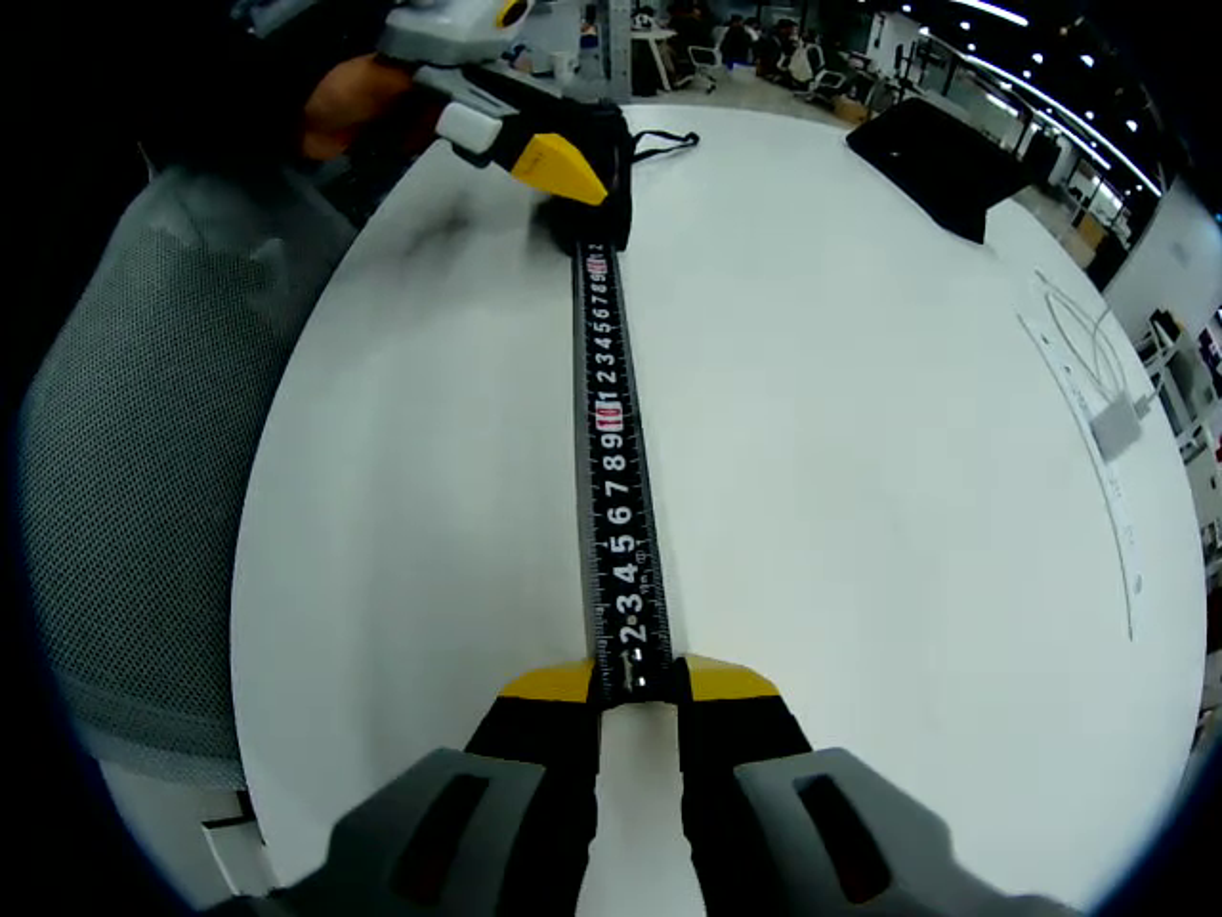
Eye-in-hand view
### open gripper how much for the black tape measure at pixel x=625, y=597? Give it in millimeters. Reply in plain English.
Side to side, the width of the black tape measure at pixel x=625, y=597 is about 24 millimeters.

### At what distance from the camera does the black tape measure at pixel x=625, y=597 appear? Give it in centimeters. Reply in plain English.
The camera sees the black tape measure at pixel x=625, y=597 at a depth of 12.0 centimeters.

